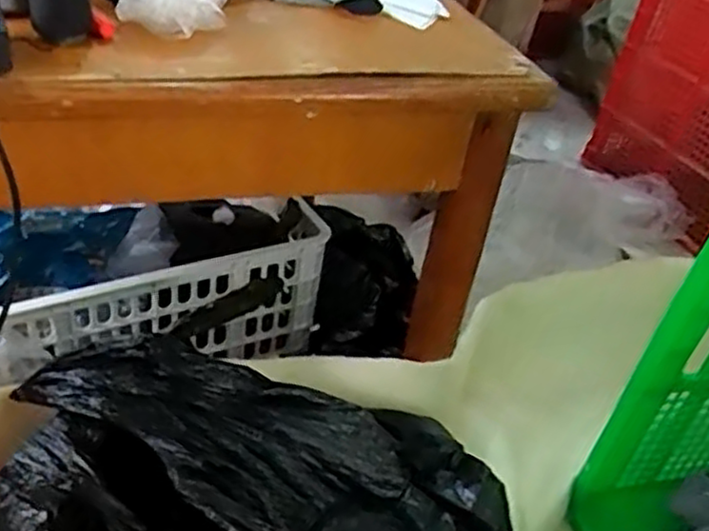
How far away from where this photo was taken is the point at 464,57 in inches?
26.18

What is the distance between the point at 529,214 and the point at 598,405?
0.43 metres

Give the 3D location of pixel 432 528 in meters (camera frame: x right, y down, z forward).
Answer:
(0.075, 0.259, 0.730)

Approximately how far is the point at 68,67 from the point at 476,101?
331 millimetres

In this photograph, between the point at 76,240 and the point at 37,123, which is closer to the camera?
the point at 37,123

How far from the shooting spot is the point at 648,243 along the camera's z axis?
1506mm

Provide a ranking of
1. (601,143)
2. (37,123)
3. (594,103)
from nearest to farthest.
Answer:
(37,123) < (601,143) < (594,103)

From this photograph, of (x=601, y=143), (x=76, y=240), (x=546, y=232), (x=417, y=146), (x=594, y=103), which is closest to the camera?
(x=417, y=146)

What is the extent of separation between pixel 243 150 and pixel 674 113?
4.138 feet

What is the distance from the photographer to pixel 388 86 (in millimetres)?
611

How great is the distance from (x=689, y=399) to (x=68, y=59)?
2.467ft

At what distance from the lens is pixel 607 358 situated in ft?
3.72

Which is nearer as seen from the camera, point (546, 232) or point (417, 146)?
point (417, 146)

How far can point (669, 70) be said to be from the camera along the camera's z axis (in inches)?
65.19

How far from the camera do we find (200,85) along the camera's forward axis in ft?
1.84

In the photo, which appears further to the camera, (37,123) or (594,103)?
(594,103)

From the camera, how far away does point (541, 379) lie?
106.5 cm

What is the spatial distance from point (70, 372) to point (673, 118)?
1.35 m

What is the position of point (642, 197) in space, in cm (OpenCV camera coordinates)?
(56.4, -13.3, 152.7)

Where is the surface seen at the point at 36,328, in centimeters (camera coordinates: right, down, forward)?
(-36.9, 7.3, 81.8)

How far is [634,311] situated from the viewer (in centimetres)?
122.3

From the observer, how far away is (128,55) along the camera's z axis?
58.0 centimetres

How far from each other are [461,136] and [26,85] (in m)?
0.35
